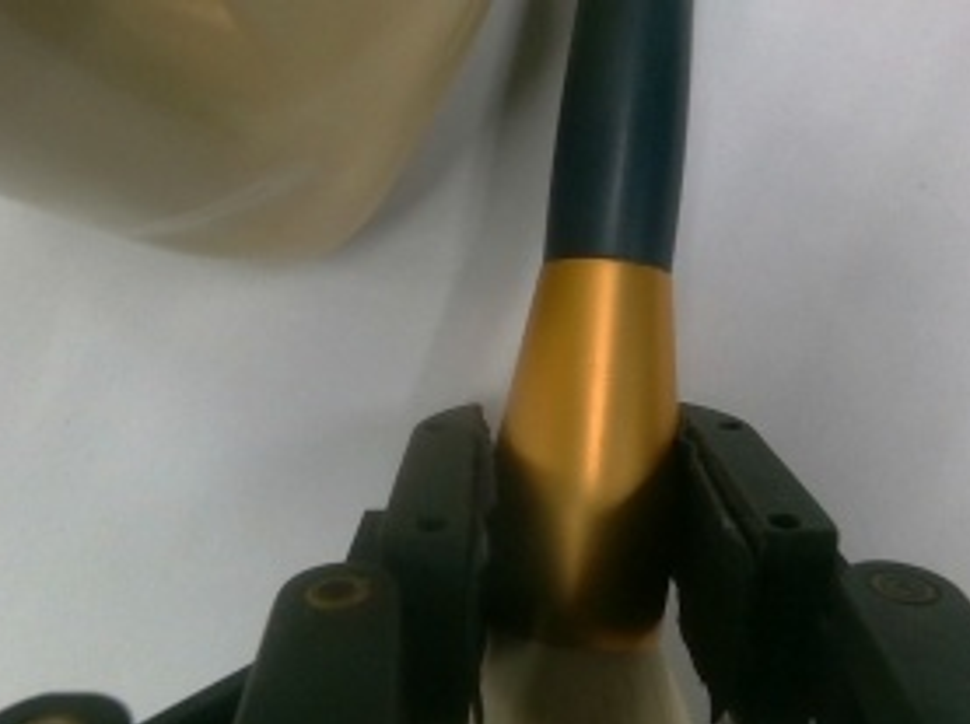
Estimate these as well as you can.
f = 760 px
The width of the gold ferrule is 1.8 cm.
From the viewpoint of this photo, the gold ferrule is 8.0 cm away.
